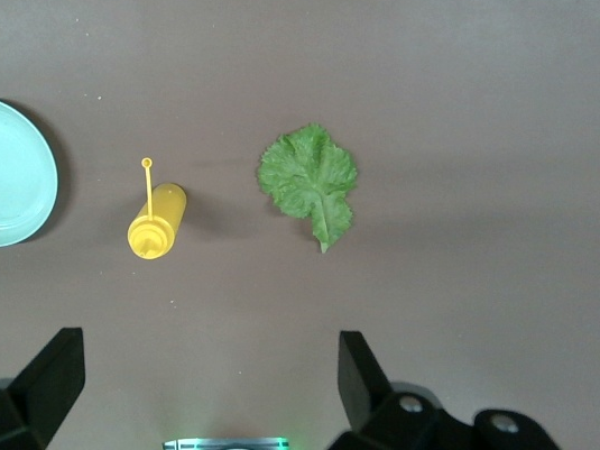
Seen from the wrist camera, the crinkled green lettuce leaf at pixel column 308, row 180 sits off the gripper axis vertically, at 1.7cm up.
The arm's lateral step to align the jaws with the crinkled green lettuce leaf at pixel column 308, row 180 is 9.8cm to the right.
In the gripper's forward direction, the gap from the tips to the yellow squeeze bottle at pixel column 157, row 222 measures 27.6cm.
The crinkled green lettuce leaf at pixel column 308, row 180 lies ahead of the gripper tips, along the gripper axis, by 39.9cm.
